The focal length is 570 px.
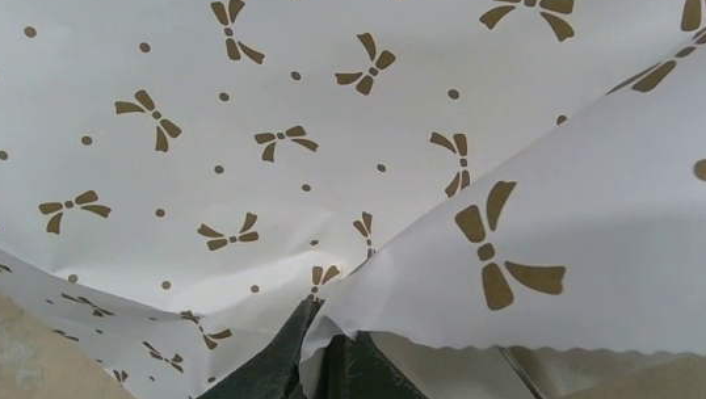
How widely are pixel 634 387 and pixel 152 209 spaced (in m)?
0.239

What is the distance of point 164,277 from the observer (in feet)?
0.565

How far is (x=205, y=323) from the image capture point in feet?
0.560

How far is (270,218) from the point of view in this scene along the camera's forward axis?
0.164 metres

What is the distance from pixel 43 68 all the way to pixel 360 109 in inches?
3.69

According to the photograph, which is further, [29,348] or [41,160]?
[29,348]

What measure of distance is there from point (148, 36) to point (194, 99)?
0.021m

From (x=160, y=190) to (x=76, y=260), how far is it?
3.8 cm

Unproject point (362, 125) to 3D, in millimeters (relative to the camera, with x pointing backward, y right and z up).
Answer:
(-154, 3, 20)

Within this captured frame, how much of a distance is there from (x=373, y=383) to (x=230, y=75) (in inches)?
3.95

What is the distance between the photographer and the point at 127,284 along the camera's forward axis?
0.573ft

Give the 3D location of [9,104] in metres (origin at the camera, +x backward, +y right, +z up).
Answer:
(-0.169, -0.103, 0.028)

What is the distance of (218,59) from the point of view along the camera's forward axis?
156mm

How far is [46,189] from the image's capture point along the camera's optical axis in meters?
0.172

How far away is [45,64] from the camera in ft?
0.541

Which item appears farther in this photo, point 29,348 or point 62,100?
point 29,348

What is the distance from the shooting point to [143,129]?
0.540 feet

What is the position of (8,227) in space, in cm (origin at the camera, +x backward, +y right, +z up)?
(-17.8, -10.9, -0.9)

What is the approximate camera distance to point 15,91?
16.8 cm
